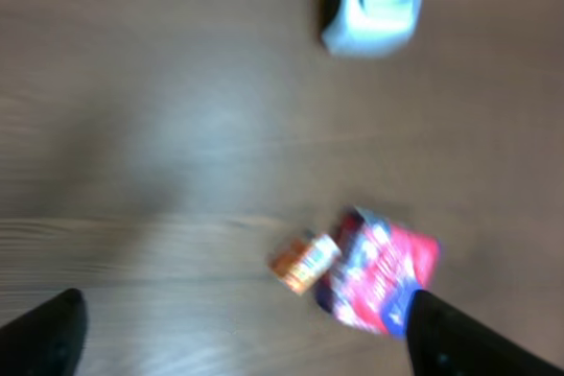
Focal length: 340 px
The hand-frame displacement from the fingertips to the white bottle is six inches to the right, three inches up and thirteen inches forward.
